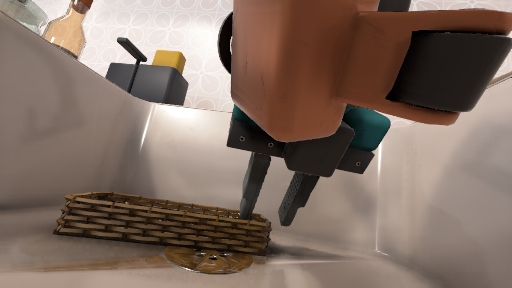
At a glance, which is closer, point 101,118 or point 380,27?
point 380,27

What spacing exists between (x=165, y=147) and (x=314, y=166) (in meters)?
0.252

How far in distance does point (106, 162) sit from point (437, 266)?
1.313ft

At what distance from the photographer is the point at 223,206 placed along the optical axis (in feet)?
0.885

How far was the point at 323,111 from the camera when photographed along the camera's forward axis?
0.074 m

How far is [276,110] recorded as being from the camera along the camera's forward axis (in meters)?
0.071

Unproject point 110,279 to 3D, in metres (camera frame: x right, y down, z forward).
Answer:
(-0.075, 0.070, 0.099)

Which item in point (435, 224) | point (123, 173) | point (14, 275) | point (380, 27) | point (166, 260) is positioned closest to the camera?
point (380, 27)

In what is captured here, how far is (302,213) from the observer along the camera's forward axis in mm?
257

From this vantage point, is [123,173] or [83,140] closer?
[83,140]

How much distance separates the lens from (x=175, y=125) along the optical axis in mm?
306

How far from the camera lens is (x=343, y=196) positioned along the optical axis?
25.7 centimetres

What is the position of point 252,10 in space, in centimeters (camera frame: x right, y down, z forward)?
(-0.1, -5.3, 7.6)

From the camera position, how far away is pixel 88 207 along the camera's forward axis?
0.479 feet

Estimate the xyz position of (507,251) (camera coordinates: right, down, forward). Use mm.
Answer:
(164, 70, 125)

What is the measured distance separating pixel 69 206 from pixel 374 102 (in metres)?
0.203

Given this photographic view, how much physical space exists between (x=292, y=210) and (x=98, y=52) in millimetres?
822

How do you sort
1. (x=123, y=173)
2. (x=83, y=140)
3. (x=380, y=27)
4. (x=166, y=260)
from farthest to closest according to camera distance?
1. (x=123, y=173)
2. (x=83, y=140)
3. (x=166, y=260)
4. (x=380, y=27)

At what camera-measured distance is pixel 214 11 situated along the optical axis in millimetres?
638

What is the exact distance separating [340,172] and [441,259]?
4.84 inches

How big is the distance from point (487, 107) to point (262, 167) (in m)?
0.183

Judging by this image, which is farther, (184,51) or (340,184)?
(184,51)

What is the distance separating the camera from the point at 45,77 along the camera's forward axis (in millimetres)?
193
